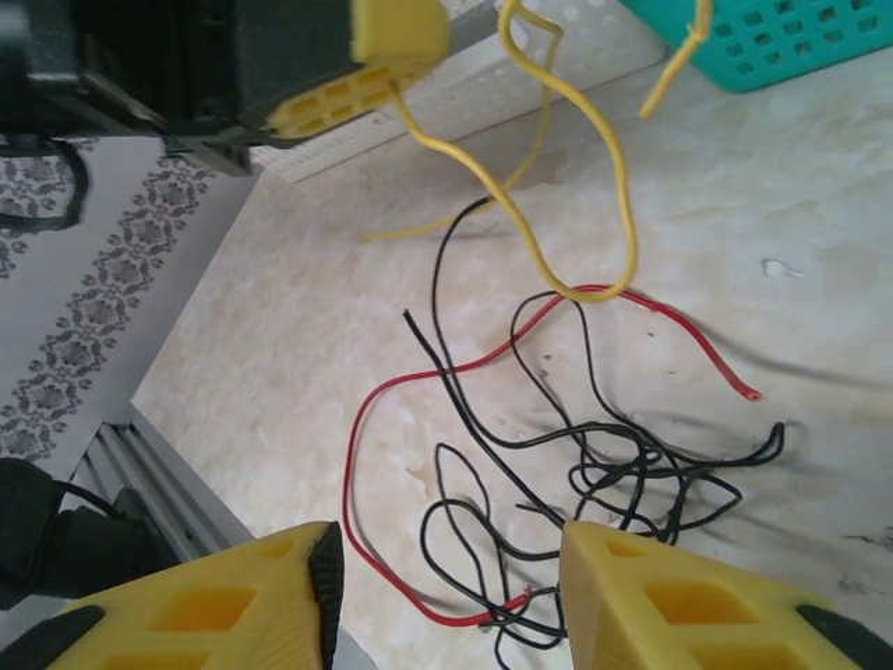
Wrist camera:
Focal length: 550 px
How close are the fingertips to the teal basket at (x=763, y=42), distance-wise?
23.9 centimetres.
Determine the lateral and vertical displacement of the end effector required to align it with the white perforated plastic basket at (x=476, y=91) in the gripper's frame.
2.0 centimetres right; 6.4 centimetres up.
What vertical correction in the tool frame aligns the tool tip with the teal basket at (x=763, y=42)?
8.6 centimetres up.
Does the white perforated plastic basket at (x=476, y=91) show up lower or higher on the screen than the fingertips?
Higher.
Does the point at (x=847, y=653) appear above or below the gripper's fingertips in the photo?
Below.
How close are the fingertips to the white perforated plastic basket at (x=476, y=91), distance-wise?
32.7 centimetres.
